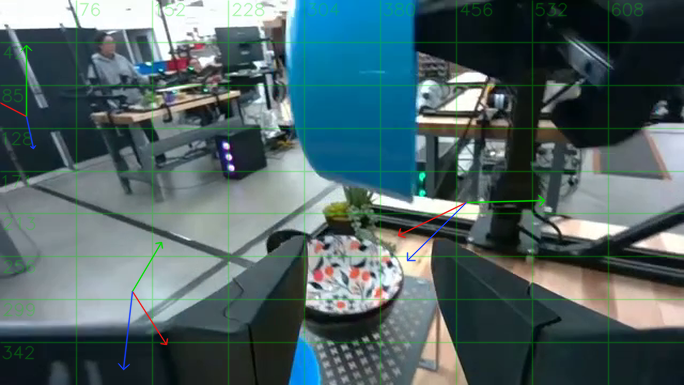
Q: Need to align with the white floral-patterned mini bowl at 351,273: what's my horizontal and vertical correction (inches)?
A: 0.1 inches left, 6.2 inches down
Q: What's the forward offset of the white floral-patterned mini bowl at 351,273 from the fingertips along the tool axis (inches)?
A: Roughly 9.3 inches
